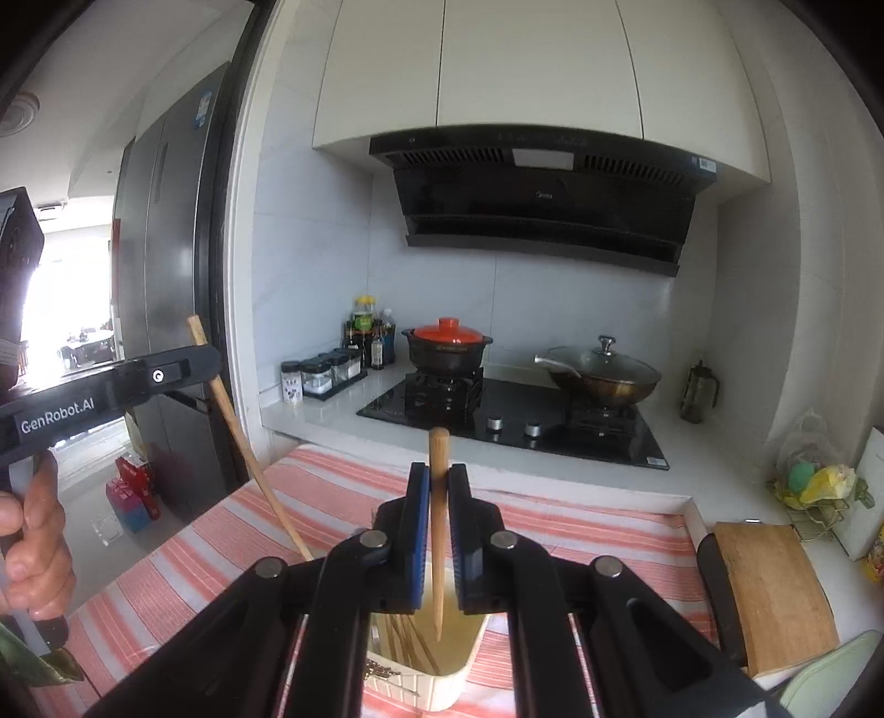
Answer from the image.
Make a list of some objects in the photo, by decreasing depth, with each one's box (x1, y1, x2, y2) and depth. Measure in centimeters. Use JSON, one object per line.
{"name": "sauce bottle", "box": [371, 320, 384, 369], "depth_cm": 117.2}
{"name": "seasoning jar", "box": [343, 347, 362, 378], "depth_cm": 105.6}
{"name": "seasoning jar", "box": [328, 351, 350, 386], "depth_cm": 97.9}
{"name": "seasoning jar", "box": [301, 357, 333, 397], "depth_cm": 88.3}
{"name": "black pot with red lid", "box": [402, 317, 493, 377], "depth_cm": 85.7}
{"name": "black gas stove", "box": [357, 369, 669, 470], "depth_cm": 84.8}
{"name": "seasoning jar", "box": [281, 361, 303, 405], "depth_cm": 82.3}
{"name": "black range hood", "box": [370, 125, 716, 276], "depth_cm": 74.7}
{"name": "wok with glass lid", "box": [534, 335, 661, 408], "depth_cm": 69.0}

